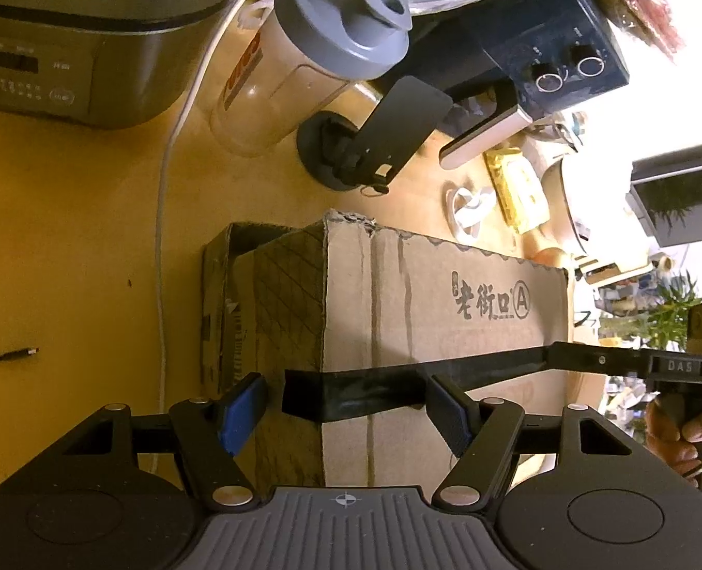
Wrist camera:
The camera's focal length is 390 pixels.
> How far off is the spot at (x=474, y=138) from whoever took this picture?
That's 15.6 inches.
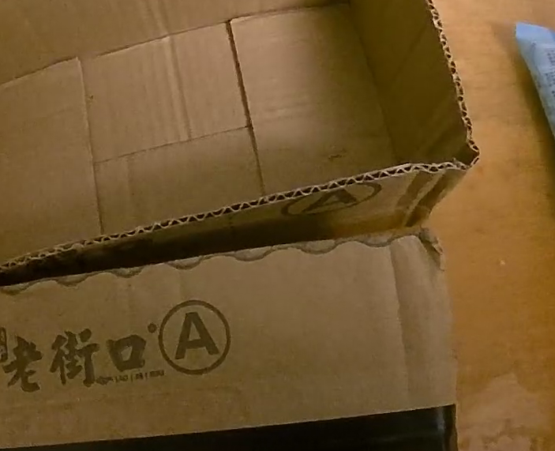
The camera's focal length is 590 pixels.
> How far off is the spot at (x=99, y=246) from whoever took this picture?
That's 8.1 inches.
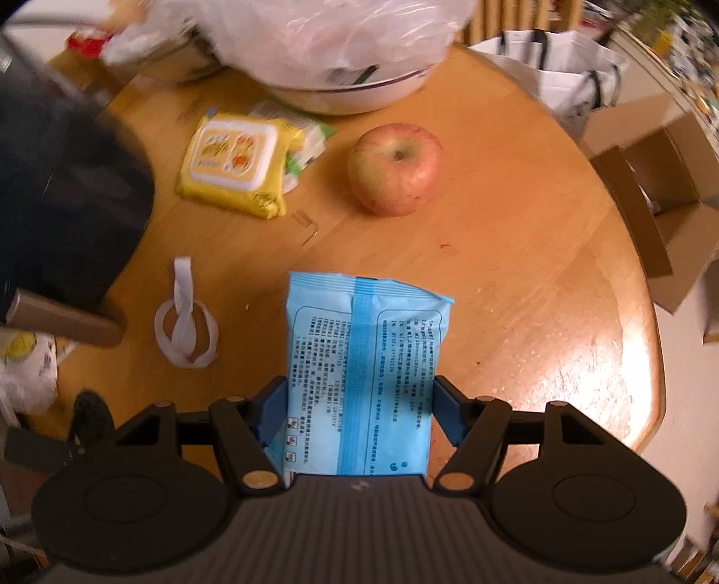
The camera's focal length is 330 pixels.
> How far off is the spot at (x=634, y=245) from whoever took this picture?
That's 10.0 inches.
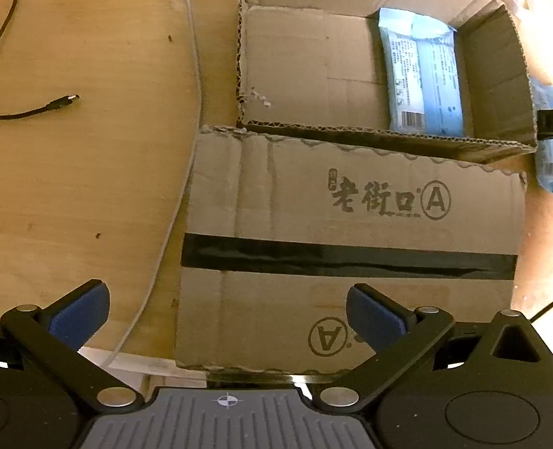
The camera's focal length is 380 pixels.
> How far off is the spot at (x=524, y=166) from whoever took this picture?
That's 12.8 inches.
